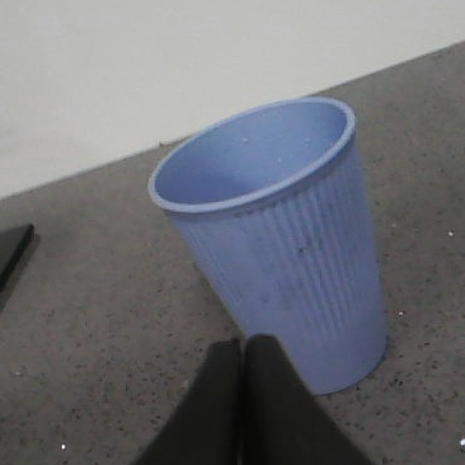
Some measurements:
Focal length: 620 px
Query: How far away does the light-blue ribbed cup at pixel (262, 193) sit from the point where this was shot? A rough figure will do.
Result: 20 cm
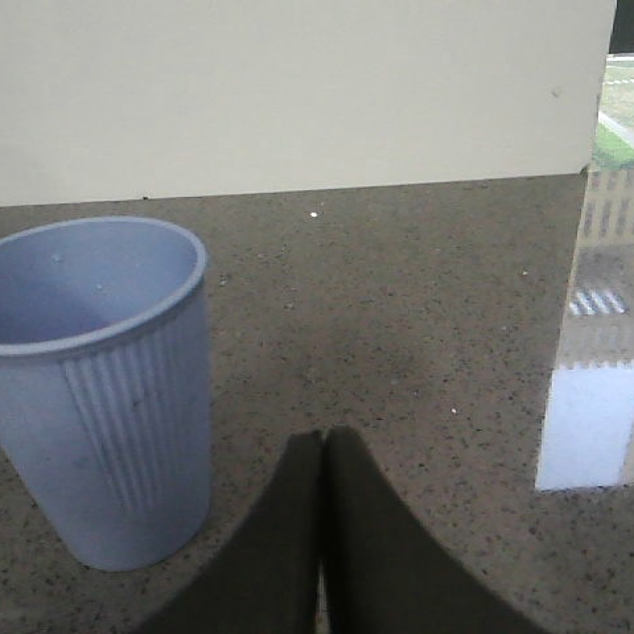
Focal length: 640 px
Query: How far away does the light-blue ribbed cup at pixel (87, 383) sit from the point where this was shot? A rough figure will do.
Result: 18 cm
